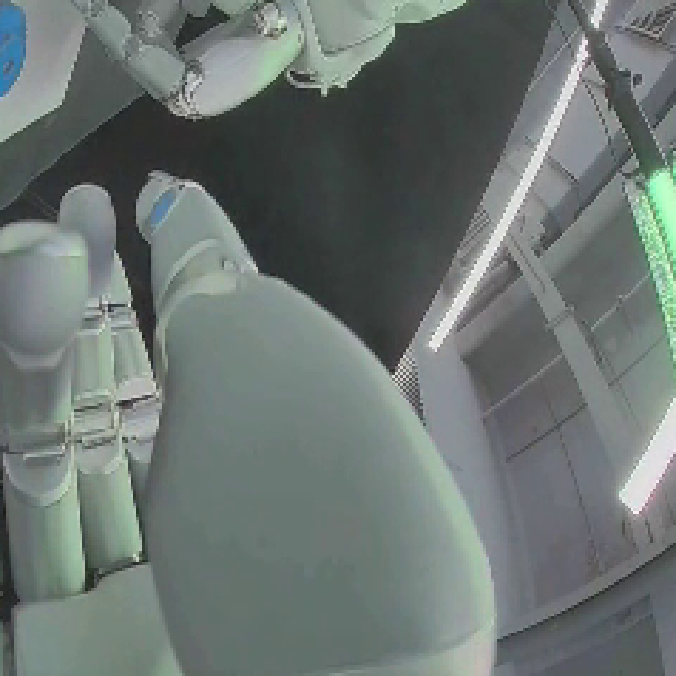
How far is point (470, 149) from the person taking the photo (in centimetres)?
108.5

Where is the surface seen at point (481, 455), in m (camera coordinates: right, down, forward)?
(0.905, 0.566, 2.337)

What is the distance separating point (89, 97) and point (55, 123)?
0.279 feet

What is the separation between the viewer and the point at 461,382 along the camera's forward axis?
2.706 metres

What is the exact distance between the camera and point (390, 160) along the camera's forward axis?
1.028 m

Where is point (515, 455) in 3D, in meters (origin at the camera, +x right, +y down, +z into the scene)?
(1.226, 0.617, 2.520)

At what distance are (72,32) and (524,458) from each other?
9.180ft

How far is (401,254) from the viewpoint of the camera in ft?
3.872

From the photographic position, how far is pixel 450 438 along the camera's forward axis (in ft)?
6.895

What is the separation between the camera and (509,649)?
1.558 meters

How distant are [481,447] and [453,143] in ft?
5.770

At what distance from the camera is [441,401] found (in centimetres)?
224.6

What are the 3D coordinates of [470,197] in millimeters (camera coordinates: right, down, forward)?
(422, -336, 1166)

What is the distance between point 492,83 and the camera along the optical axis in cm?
100.7

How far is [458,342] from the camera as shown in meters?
3.132

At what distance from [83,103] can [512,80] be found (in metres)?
1.122
